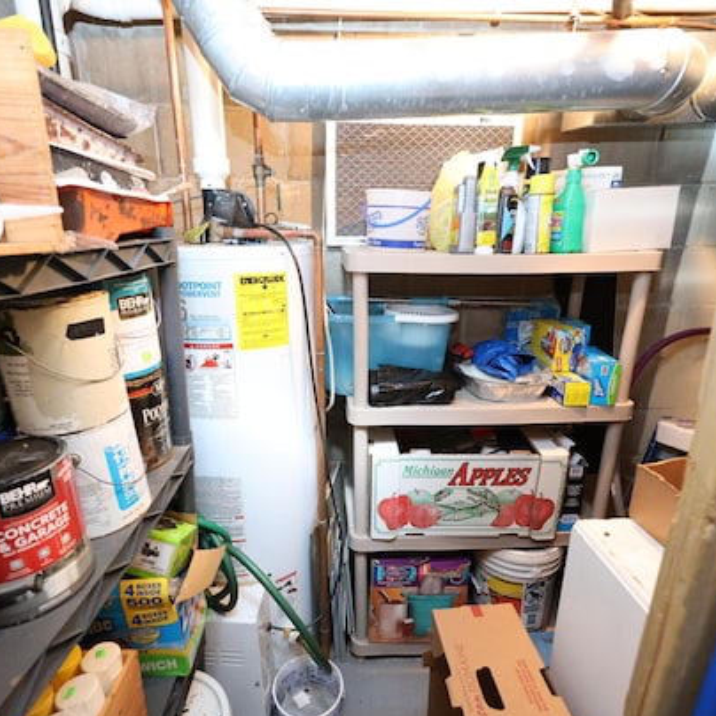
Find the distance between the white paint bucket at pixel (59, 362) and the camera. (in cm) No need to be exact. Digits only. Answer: 71
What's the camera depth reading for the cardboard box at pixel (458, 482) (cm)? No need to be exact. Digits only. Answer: 126
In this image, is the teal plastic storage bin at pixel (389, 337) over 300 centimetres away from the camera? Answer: no
